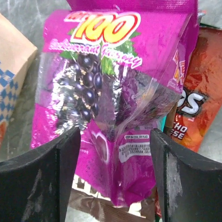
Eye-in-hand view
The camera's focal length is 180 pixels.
> Which of the two, the purple packet at (109, 78) or the red-orange packet at (207, 97), is closer to the fingers of the gripper?
the purple packet
